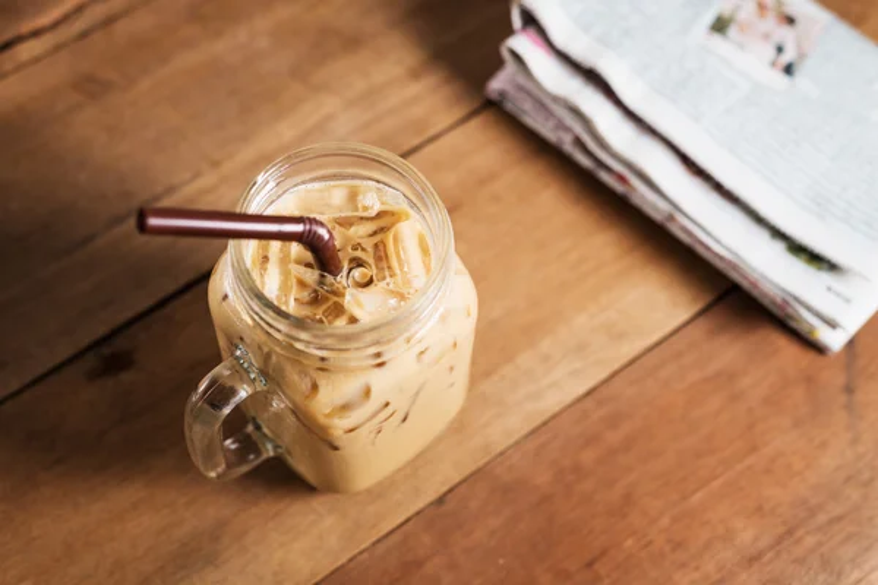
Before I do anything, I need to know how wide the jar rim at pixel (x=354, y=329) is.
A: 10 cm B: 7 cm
B
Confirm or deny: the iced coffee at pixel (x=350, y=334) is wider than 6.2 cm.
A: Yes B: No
A
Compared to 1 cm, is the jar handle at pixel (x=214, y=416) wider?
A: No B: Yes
B
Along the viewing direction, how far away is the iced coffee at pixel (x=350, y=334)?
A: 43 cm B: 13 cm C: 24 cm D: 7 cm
A
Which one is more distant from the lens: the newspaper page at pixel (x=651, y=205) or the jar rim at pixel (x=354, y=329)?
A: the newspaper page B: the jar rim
A
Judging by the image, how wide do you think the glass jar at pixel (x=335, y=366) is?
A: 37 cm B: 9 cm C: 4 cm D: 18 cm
B
